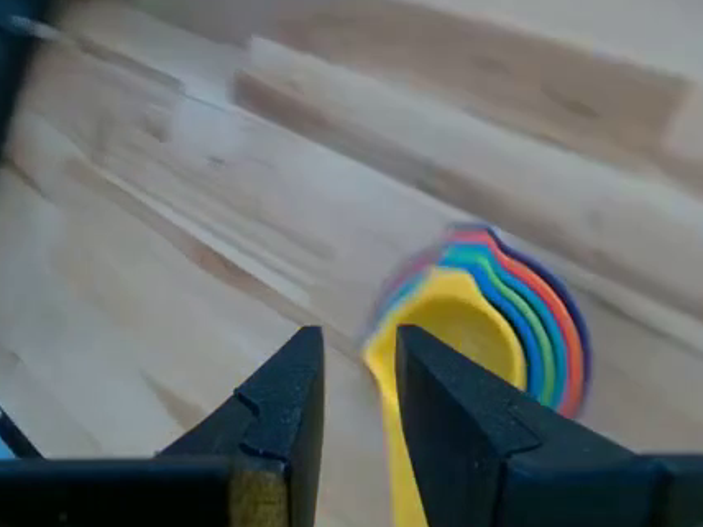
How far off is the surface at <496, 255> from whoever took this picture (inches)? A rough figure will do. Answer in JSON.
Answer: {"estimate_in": 8}
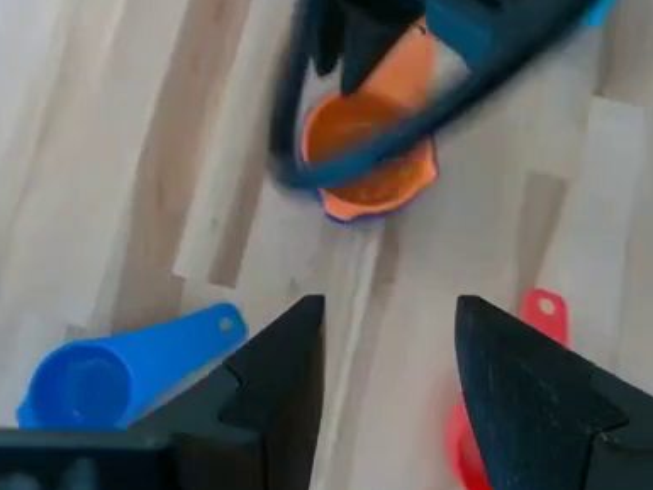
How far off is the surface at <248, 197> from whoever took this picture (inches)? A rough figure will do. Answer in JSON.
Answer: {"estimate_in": 15}
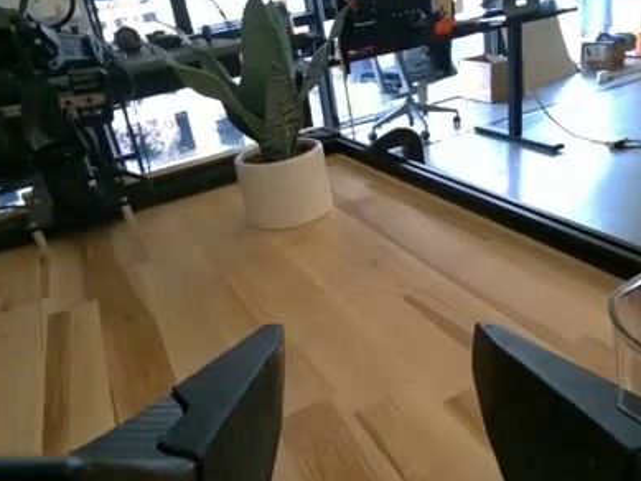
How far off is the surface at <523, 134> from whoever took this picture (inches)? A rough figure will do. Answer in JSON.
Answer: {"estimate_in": 119}
